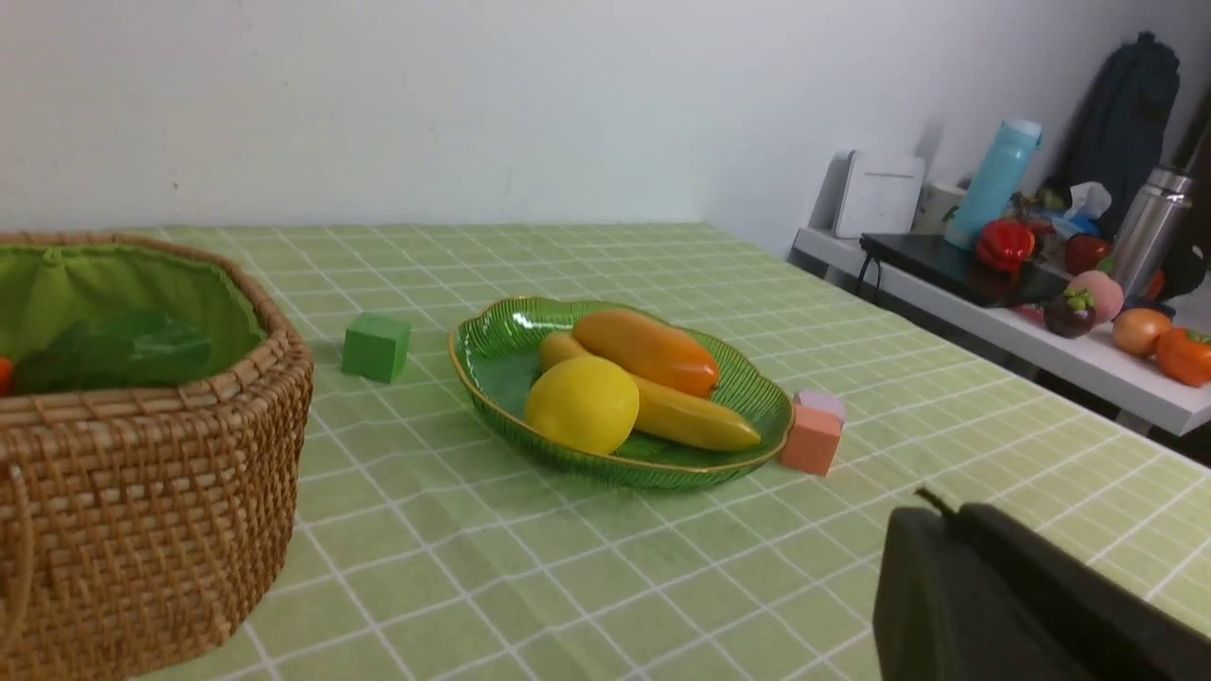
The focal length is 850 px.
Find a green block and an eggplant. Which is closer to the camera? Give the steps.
Green block: at (376, 334), depth: about 58.2 cm
Eggplant: at (1070, 313), depth: about 118.4 cm
Compare the depths: 58.2 < 118.4
Answer: green block
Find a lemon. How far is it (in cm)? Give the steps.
Pixel: (582, 403)
Edge pixels: (535, 383), (634, 422)
Span in pixels = sqrt((634 - 535)^2 + (422 - 383)^2) = 106 px
Physical span: about 6.7 cm
Depth = focal length * physical span / span in pixels = 850 * 6.7 / 106 = 53.7 cm
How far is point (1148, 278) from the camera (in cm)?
142.3
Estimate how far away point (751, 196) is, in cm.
129.5
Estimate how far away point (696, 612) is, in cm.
47.1
